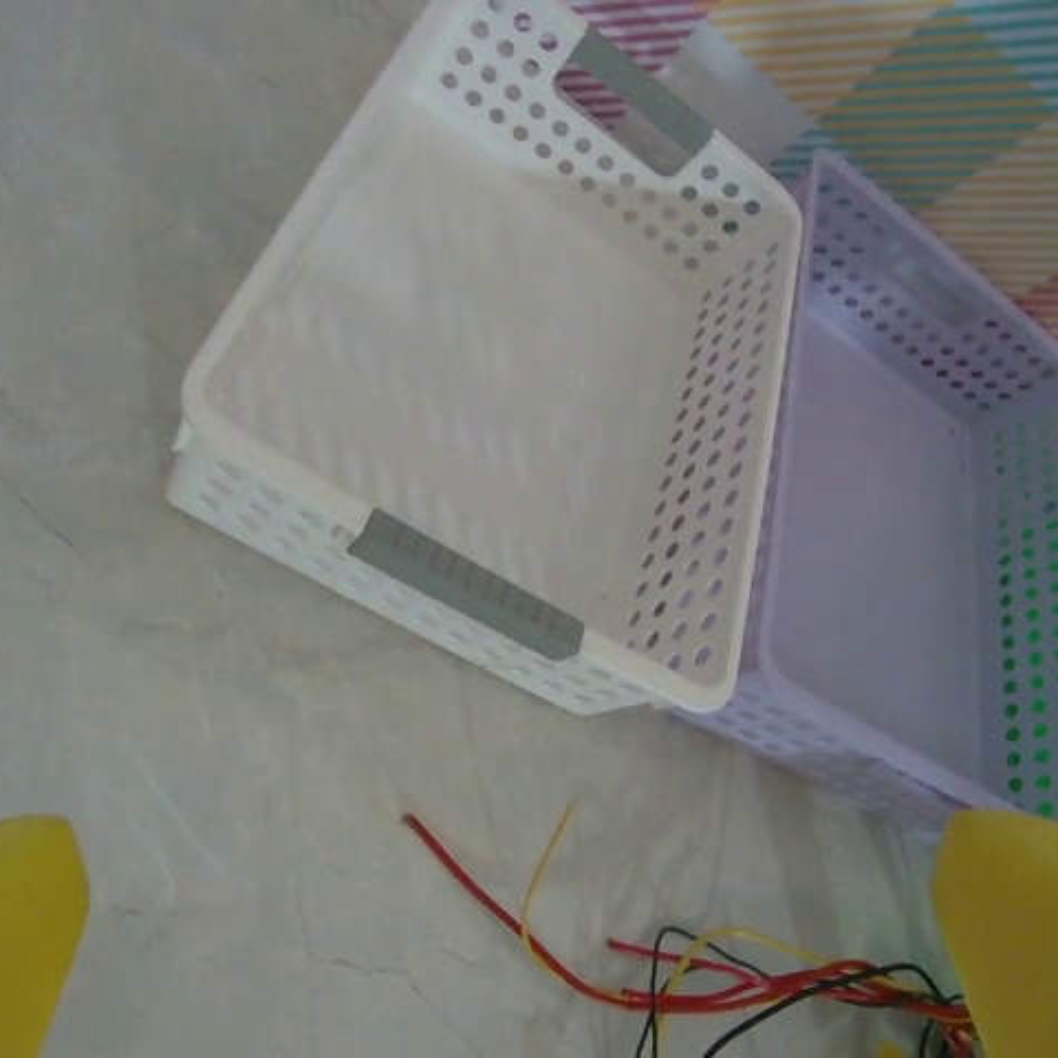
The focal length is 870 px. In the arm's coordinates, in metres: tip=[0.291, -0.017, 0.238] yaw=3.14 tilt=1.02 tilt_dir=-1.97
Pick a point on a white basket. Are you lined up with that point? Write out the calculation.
White basket: pixel (481, 395)
Where the gripper would land if lowered straight down: (125, 916)
Offset right in the picture: about 0.116 m
Offset up in the picture: about 0.220 m
Picture right, in the arm's axes = (cos(yaw), sin(yaw)) = (cos(3.14), sin(3.14)) = (-1.000, 0.002)
Picture up, in the arm's axes = (-sin(yaw), cos(yaw)) = (-0.002, -1.000)
Move = offset right * picture right + offset up * picture up = 0.116 * (-1.000, 0.002) + 0.220 * (-0.002, -1.000) = (-0.116, -0.220) m
New position = tip + move = (0.291, -0.017) + (-0.116, -0.220) = (0.175, -0.237) m
Distance to move = sqrt((-0.116)^2 + (-0.220)^2) = 0.249 m
Lined up (within 0.02 m)? 0.249 >= 0.02, so no
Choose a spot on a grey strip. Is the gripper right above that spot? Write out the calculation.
Grey strip: pixel (389, 545)
Where the gripper would land if lowered straight down: (125, 916)
Offset right in the picture: about 0.042 m
Offset up in the picture: about 0.099 m
Picture right, in the arm's axes = (cos(yaw), sin(yaw)) = (cos(3.14), sin(3.14)) = (-1.000, 0.002)
Picture up, in the arm's axes = (-sin(yaw), cos(yaw)) = (-0.002, -1.000)
Move = offset right * picture right + offset up * picture up = 0.042 * (-1.000, 0.002) + 0.099 * (-0.002, -1.000) = (-0.042, -0.099) m
New position = tip + move = (0.291, -0.017) + (-0.042, -0.099) = (0.249, -0.116) m
Distance to move = sqrt((-0.042)^2 + (-0.099)^2) = 0.108 m
Lined up (within 0.02 m)? 0.108 >= 0.02, so no
